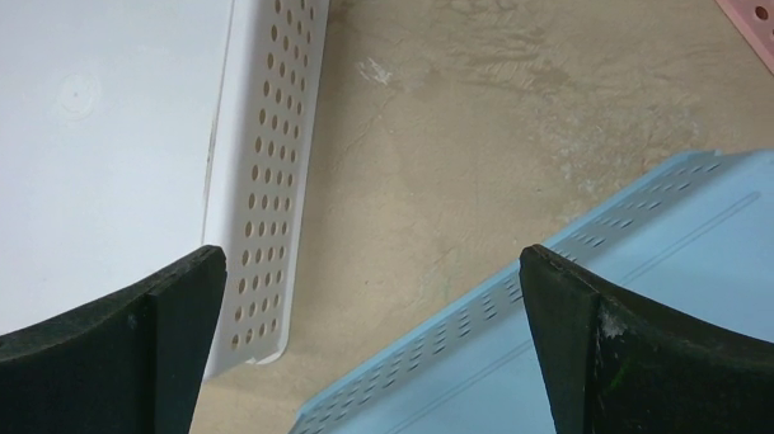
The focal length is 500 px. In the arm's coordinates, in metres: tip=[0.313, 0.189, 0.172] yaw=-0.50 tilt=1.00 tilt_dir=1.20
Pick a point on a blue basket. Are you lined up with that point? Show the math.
Blue basket: pixel (441, 418)
Spot straight below the gripper: (427, 252)
Error right in the image ≈ 0.014 m
Error up in the image ≈ -0.071 m
Image right, in the arm's axes = (cos(yaw), sin(yaw)) = (cos(-0.50), sin(-0.50)) = (0.878, -0.479)
Image up, in the arm's axes = (-sin(yaw), cos(yaw)) = (0.479, 0.878)
Move = error right · image right + error up · image up = 0.014 · (0.878, -0.479) + (-0.071) · (0.479, 0.878) = (-0.022, -0.069) m
New position = tip + move = (0.313, 0.189) + (-0.022, -0.069) = (0.291, 0.120) m
Length of the move = √((-0.022)² + (-0.069)²) = 0.072 m
Lined up (within 0.02 m)? 0.072 ≥ 0.02, so no
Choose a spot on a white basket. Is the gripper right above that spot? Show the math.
White basket: pixel (142, 28)
Spot straight below the gripper: (427, 252)
Error right in the image ≈ -0.133 m
Error up in the image ≈ 0.113 m
Image right, in the arm's axes = (cos(yaw), sin(yaw)) = (cos(-0.50), sin(-0.50)) = (0.878, -0.479)
Image up, in the arm's axes = (-sin(yaw), cos(yaw)) = (0.479, 0.878)
Move = error right · image right + error up · image up = -0.133 · (0.878, -0.479) + 0.113 · (0.479, 0.878) = (-0.063, 0.163) m
New position = tip + move = (0.313, 0.189) + (-0.063, 0.163) = (0.250, 0.352) m
Length of the move = √((-0.063)² + 0.163²) = 0.175 m
Lined up (within 0.02 m)? 0.175 ≥ 0.02, so no
